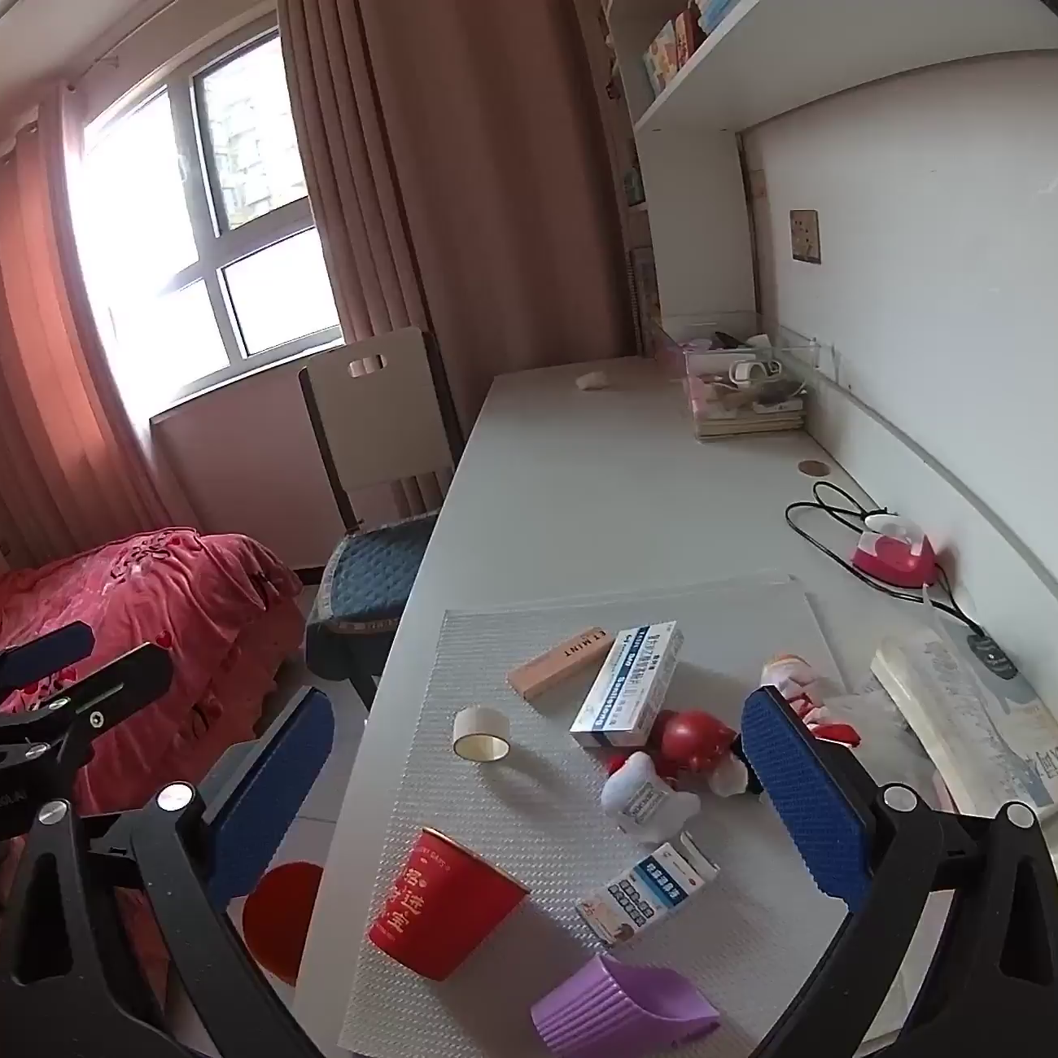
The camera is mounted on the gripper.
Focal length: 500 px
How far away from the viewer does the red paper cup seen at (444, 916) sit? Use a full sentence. The camera sees the red paper cup seen at (444, 916) at a depth of 21.1 centimeters.
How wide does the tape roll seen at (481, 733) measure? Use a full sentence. To grasp the tape roll seen at (481, 733), the gripper must open about 4.0 centimeters.
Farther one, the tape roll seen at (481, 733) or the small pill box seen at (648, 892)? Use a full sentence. Between the tape roll seen at (481, 733) and the small pill box seen at (648, 892), the more distant from the lens is the tape roll.
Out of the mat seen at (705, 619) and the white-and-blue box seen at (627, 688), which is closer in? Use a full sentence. Of the mat seen at (705, 619) and the white-and-blue box seen at (627, 688), nearest the camera position is the white-and-blue box.
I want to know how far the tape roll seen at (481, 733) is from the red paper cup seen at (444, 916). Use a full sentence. The straight-line distance between the tape roll seen at (481, 733) and the red paper cup seen at (444, 916) is 13.7 centimeters.
